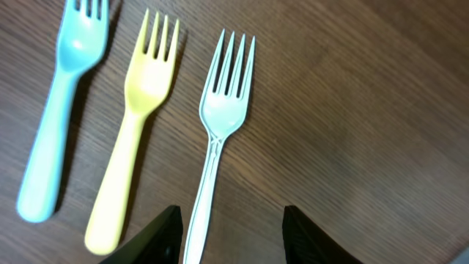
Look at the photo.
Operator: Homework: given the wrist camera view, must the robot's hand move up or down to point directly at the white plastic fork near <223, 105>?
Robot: Up.
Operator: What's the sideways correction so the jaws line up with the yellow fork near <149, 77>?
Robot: Left: 2.0 in.
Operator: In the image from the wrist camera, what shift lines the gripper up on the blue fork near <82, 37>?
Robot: Left: 3.4 in, then up: 2.4 in.
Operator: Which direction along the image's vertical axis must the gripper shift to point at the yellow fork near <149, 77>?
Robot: Up.
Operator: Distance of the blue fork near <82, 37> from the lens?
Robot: 5.3 in.
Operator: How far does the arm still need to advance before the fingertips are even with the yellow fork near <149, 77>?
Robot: 2.8 in.
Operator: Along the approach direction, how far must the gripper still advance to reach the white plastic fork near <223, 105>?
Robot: 2.6 in.
